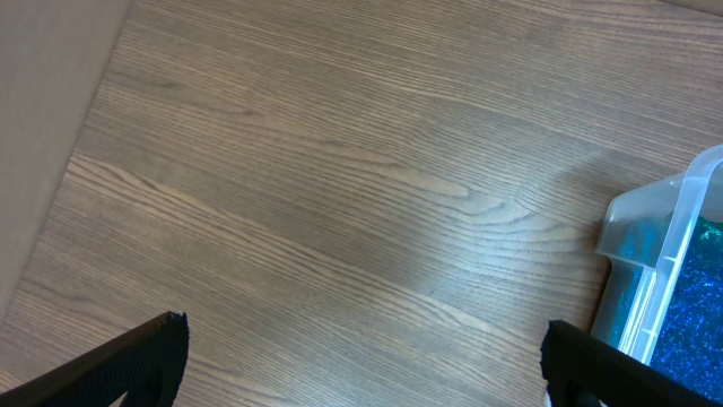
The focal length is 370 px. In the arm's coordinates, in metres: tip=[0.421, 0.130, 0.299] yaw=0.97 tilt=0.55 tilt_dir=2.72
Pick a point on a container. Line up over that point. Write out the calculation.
Container: pixel (653, 214)
Spot straight below the gripper: (393, 261)
Gap right in the picture ≈ 0.207 m
Gap up in the picture ≈ 0.045 m
Picture right, in the arm's axes = (cos(yaw), sin(yaw)) = (cos(0.97), sin(0.97)) = (0.565, 0.825)
Picture up, in the arm's axes = (-sin(yaw), cos(yaw)) = (-0.825, 0.565)
Move = gap right * picture right + gap up * picture up = 0.207 * (0.565, 0.825) + 0.045 * (-0.825, 0.565) = (0.080, 0.196) m
Goal = tip + move = (0.421, 0.130) + (0.080, 0.196) = (0.501, 0.326) m
Distance to move = sqrt(0.080^2 + 0.196^2) = 0.212 m
Lined up already (within 0.02 m)? 0.212 >= 0.02, so no
